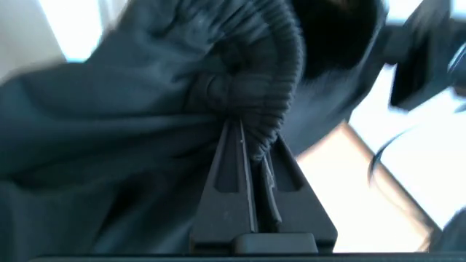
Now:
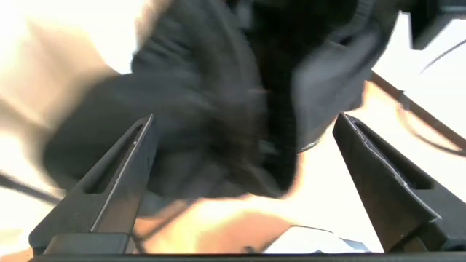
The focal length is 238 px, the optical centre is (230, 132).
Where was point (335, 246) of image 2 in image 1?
out of view
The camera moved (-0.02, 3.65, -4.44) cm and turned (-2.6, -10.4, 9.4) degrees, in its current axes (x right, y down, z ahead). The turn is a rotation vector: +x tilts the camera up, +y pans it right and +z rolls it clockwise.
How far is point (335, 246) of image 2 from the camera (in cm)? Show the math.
Same point in image 1: out of view, so can't triangulate
Estimated depth ≈ 90.7 cm
